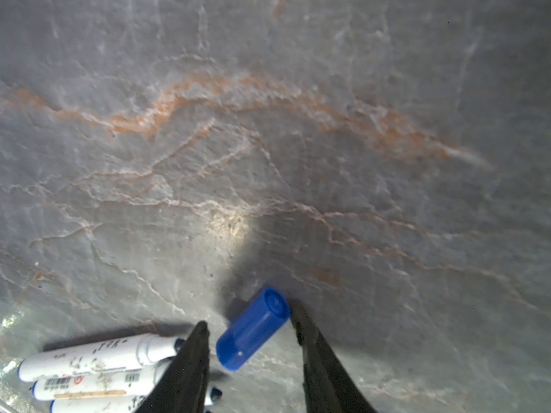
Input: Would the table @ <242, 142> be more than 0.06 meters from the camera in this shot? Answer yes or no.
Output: Yes
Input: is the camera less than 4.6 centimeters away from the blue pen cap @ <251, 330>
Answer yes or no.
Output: No
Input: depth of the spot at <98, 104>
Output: The depth is 8.2 centimeters.
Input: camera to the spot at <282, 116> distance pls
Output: Somewhere near 7.4 centimeters.
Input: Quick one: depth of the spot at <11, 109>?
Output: That's 8.9 centimeters.
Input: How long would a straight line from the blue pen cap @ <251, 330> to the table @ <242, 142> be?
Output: roughly 6.4 centimeters
